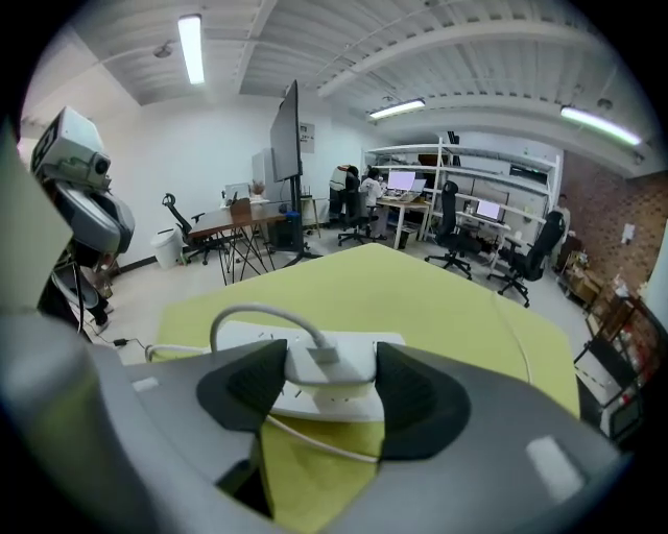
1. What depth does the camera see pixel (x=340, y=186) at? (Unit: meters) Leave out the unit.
2.1
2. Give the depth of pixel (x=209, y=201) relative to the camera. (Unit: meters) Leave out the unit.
2.1
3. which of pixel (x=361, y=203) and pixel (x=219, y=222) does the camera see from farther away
pixel (x=361, y=203)
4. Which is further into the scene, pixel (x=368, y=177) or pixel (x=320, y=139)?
pixel (x=320, y=139)
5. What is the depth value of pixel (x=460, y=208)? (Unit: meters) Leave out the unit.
2.4
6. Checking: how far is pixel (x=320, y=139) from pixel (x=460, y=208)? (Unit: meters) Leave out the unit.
3.1
